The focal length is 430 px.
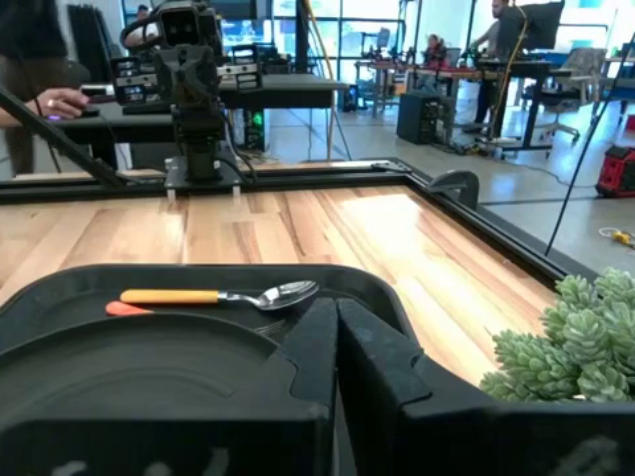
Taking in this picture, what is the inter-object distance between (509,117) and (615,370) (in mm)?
5248

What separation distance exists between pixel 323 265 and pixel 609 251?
8.921 ft

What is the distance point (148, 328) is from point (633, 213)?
3.75 metres

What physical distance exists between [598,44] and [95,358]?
5.55 meters

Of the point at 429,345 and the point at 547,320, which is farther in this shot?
the point at 429,345

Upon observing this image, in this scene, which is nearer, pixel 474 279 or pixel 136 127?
pixel 474 279

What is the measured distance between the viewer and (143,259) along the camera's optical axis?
501 mm

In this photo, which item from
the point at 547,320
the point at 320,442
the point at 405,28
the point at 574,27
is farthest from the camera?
the point at 405,28

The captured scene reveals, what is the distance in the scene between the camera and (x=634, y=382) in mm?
176

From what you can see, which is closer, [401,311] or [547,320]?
[547,320]

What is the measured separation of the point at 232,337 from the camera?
339 millimetres

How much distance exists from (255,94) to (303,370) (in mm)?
1119

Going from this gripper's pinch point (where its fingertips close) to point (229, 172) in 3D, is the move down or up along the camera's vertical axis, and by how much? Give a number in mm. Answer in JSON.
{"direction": "up", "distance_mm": 133}

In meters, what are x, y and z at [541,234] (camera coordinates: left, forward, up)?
(-1.431, 2.797, 0.020)

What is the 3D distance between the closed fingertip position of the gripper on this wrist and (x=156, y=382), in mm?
248

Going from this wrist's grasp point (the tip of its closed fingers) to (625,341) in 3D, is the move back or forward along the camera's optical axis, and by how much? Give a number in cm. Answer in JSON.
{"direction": "forward", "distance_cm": 6.6}

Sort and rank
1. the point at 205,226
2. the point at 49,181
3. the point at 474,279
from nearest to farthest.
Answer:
1. the point at 474,279
2. the point at 205,226
3. the point at 49,181

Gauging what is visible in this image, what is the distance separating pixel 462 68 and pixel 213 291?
15.979ft

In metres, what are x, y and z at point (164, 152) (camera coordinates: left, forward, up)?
(0.421, 1.164, 0.234)

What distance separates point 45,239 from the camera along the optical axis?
543mm

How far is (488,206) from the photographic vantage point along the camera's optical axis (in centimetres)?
324.4

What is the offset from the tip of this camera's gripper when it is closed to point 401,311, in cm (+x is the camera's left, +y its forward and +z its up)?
(-6.8, 27.4, -4.6)

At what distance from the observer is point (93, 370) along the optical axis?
311 mm

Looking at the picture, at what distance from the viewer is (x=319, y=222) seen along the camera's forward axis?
2.037ft

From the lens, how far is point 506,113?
481.7 centimetres

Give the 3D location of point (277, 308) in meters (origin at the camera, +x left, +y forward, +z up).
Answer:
(0.038, 0.405, -0.067)

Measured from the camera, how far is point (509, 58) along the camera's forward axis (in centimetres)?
418.9
